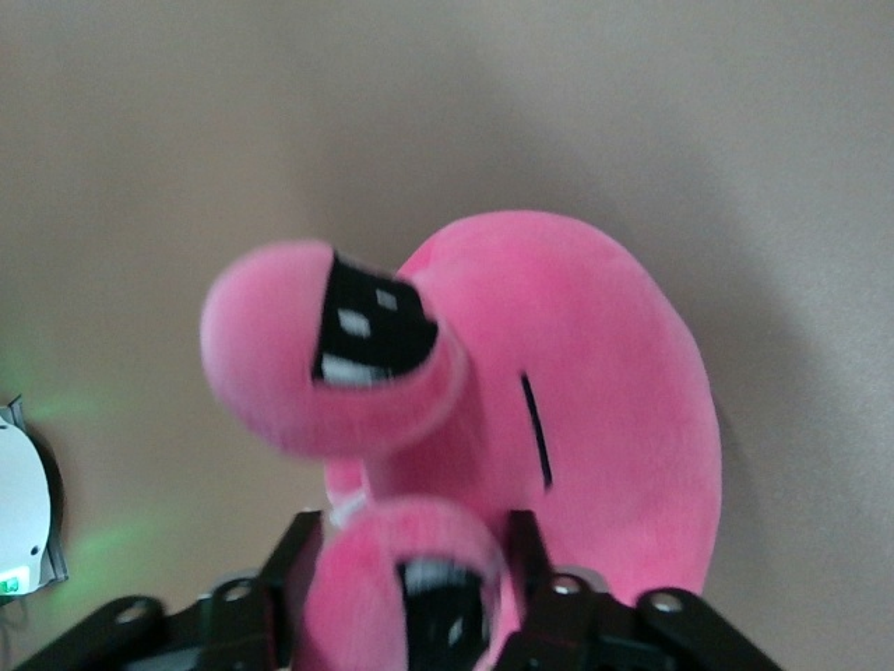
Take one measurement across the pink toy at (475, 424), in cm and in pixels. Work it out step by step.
Actual size ≈ 13.9 cm
Edges: (327, 469), (699, 357)
Size in pixels = √((699 − 327)² + (469 − 357)²) = 388 px
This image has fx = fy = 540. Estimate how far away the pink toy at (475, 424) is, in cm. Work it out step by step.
Distance from the camera = focal length × actual size ÷ size in pixels = 540 × 13.9 ÷ 388 = 19.3 cm
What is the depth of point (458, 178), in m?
0.30
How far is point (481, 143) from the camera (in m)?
0.30
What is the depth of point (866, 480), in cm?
22.0
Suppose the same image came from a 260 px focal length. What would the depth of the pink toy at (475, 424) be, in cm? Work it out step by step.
Distance from the camera = focal length × actual size ÷ size in pixels = 260 × 13.9 ÷ 388 = 9.3 cm
